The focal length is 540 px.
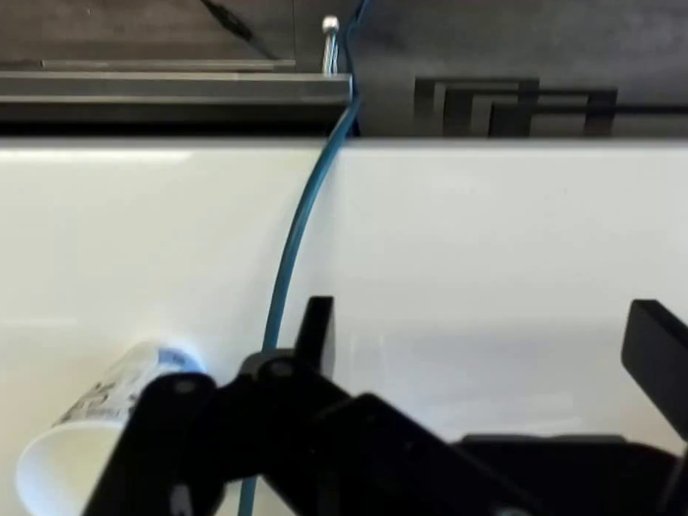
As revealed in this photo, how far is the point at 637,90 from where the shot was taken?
51.37 inches

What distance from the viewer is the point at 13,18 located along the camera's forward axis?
123.3 cm

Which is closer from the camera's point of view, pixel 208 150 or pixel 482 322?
pixel 208 150

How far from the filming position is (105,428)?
309 millimetres

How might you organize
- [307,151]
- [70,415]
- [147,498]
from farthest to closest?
[307,151] → [70,415] → [147,498]

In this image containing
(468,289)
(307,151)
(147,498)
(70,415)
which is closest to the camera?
(147,498)

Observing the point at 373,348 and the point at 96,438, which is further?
the point at 373,348

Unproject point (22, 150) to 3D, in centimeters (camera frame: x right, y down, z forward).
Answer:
(-20.6, -6.9, 36.1)

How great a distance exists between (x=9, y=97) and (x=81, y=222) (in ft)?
0.39

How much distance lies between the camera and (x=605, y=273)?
38.5cm

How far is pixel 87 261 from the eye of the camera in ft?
1.25

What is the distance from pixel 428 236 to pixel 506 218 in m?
0.06

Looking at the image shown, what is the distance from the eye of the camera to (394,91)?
4.309ft

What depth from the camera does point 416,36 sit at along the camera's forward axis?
1.27 m

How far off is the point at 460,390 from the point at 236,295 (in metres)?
0.19

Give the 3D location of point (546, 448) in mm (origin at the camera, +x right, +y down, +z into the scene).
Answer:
(35, 33, 92)

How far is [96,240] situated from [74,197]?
0.03 metres

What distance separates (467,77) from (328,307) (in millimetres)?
1276

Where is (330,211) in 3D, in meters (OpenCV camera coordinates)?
(-0.009, -0.031, 0.370)

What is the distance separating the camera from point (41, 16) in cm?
123.2

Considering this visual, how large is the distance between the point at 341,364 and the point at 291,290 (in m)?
0.07

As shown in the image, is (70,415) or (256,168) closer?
(70,415)

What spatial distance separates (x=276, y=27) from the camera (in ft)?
4.08
